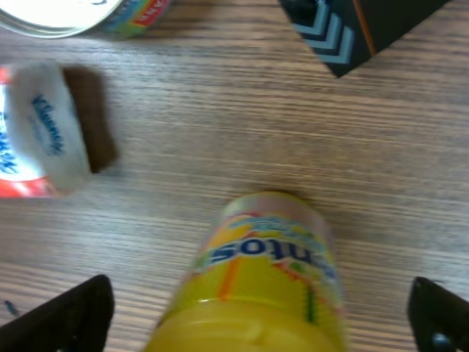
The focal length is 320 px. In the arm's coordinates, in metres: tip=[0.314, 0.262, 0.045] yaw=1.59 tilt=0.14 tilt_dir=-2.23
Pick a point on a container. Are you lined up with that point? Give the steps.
Container: pixel (256, 302)
Spot straight below the gripper: (274, 210)
Offset right in the picture ~ 0.001 m
Offset up in the picture ~ 0.009 m, ignoring height (the point only appears below the landing spot because of the viewpoint)
Picture right, in the arm's axes = (cos(yaw), sin(yaw)) = (cos(1.59), sin(1.59)) = (-0.019, 1.000)
Picture up, in the arm's axes = (-sin(yaw), cos(yaw)) = (-1.000, -0.019)
Move = offset right * picture right + offset up * picture up = 0.001 * (-0.019, 1.000) + 0.009 * (-1.000, -0.019) = (-0.009, 0.001) m
New position = tip + move = (0.314, 0.262) + (-0.009, 0.001) = (0.305, 0.263) m
Length of the move = sqrt((-0.009)**2 + 0.001**2) = 0.009 m
Lined up (within 0.02 m)? 0.009 < 0.02, so yes
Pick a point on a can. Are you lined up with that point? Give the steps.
Can: pixel (41, 19)
Spot straight below the gripper: (274, 210)
Offset right in the picture ~ -0.074 m
Offset up in the picture ~ 0.077 m
Picture right, in the arm's axes = (cos(yaw), sin(yaw)) = (cos(1.59), sin(1.59)) = (-0.019, 1.000)
Picture up, in the arm's axes = (-sin(yaw), cos(yaw)) = (-1.000, -0.019)
Move = offset right * picture right + offset up * picture up = -0.074 * (-0.019, 1.000) + 0.077 * (-1.000, -0.019) = (-0.076, -0.075) m
New position = tip + move = (0.314, 0.262) + (-0.076, -0.075) = (0.238, 0.187) m
Length of the move = sqrt((-0.076)**2 + (-0.075)**2) = 0.107 m
Lined up (within 0.02 m)? 0.107 >= 0.02, so no
